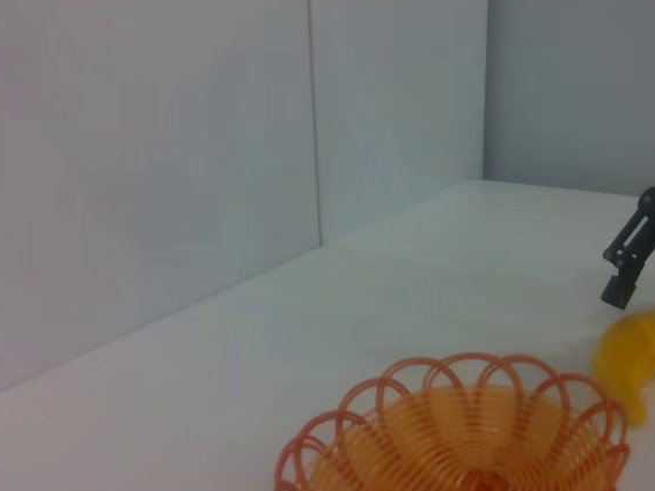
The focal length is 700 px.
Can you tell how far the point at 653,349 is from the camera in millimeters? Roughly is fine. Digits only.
429

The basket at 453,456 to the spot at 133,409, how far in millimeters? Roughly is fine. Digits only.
199

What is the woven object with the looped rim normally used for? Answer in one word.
Holding

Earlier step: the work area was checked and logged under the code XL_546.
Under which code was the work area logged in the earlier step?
The work area was logged under the code XL_546.

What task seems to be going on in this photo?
A robot gripper seems to be about to pick up a yellow object, perhaps to put it in the container nearby.

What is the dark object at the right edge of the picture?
It is a black gripper finger or jaw.

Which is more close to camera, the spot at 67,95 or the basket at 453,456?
basket at 453,456

